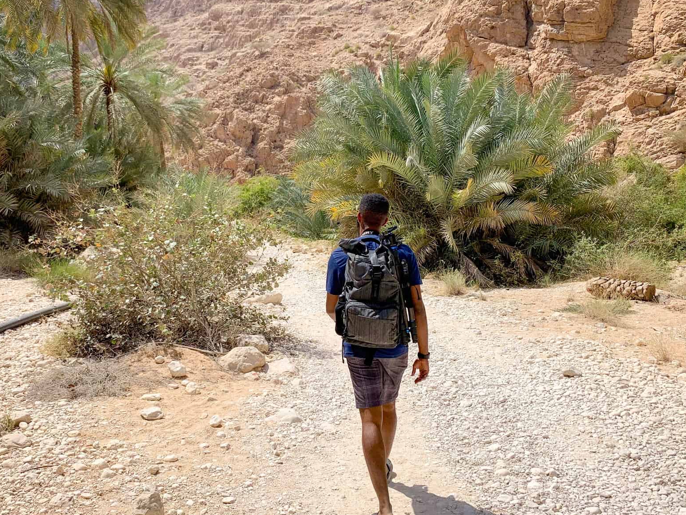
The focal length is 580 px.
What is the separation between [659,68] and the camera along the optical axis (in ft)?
66.1

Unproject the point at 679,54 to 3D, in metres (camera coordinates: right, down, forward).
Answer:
(11.17, -6.76, 19.93)

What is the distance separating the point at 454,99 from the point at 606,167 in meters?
2.87

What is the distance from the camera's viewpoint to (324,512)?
9.56 feet

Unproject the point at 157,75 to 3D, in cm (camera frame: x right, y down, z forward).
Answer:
(-705, -692, 2182)

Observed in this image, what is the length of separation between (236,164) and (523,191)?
86.8ft

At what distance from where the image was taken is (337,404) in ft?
14.2

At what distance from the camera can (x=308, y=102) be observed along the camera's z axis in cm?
3479

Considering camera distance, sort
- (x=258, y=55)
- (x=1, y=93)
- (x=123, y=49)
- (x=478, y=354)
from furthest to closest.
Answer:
1. (x=258, y=55)
2. (x=123, y=49)
3. (x=1, y=93)
4. (x=478, y=354)

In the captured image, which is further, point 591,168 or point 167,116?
point 167,116

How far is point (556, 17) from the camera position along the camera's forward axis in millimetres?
23620

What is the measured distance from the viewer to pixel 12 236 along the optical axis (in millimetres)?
10412

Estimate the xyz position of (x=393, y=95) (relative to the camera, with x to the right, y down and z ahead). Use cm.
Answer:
(87, -281, 1018)

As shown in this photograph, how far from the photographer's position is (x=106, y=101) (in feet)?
64.4

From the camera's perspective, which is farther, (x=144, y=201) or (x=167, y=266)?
(x=144, y=201)

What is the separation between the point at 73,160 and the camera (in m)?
11.9

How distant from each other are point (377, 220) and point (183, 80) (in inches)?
880

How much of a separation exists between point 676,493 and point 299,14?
4522 centimetres

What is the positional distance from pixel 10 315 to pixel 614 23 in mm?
23785

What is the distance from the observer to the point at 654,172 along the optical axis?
1427 cm

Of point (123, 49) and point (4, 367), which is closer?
point (4, 367)

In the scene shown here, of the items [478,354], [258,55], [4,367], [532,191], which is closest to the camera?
[4,367]

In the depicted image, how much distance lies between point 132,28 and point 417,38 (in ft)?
70.3
